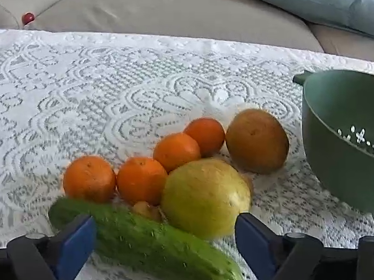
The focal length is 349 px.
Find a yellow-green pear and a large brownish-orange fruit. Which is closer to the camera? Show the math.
Yellow-green pear: at (203, 199), depth: about 24.9 cm
Large brownish-orange fruit: at (256, 141), depth: about 32.4 cm
Depths: 24.9 < 32.4
Closer to the camera: yellow-green pear
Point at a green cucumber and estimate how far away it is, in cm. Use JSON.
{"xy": [147, 240], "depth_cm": 23.6}
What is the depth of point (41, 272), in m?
0.079
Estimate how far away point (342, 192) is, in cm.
28.9
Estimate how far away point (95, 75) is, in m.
0.519
